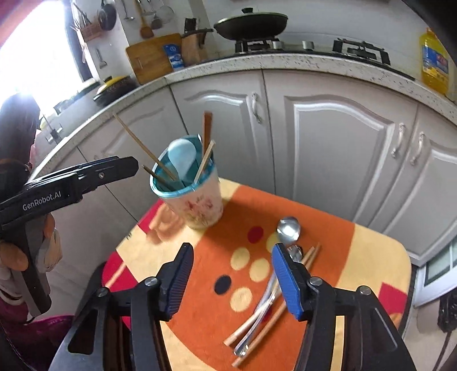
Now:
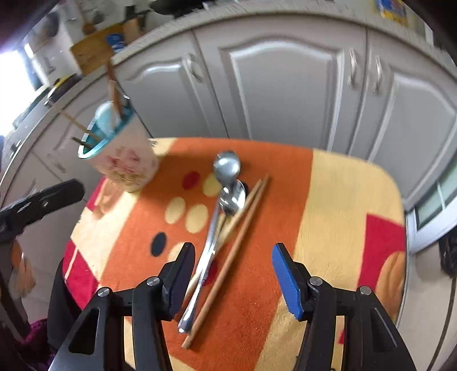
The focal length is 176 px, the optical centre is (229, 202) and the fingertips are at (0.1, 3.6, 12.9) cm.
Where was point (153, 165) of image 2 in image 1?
[220, 211]
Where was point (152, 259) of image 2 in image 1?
[215, 297]
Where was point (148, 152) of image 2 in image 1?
[219, 199]
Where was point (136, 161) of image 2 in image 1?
[209, 208]
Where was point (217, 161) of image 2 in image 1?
[281, 224]
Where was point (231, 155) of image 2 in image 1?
[294, 221]
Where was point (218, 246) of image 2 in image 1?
[275, 296]
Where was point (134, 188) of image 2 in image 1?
[199, 227]
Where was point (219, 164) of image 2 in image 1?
[283, 227]
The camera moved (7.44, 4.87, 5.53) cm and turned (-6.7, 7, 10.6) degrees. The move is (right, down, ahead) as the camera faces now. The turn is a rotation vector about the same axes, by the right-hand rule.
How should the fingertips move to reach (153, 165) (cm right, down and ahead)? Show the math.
In image 1: (220, 211)
Lens distortion: too large to triangulate
Depth by eye ~ 28.8 cm
Right of the camera ~ -13.6 cm
Down from the camera ~ -6.5 cm
From the fingertips = (right, down, depth) - fingertips = (-13.6, -6.5, 28.8) - (0.1, 3.6, 12.9) = (-13.7, -10.1, 15.9) cm
Between the fingers? no
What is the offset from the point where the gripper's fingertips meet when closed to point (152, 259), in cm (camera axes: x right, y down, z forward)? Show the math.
In image 1: (215, 297)
Lens distortion: too large to triangulate
Depth by eye ~ 21.0 cm
Right of the camera ~ -10.3 cm
Down from the camera ~ 7.6 cm
From the fingertips = (right, down, depth) - fingertips = (-10.3, 7.6, 21.0) - (0.1, 3.6, 12.9) = (-10.4, 4.0, 8.1) cm
Between the fingers? no
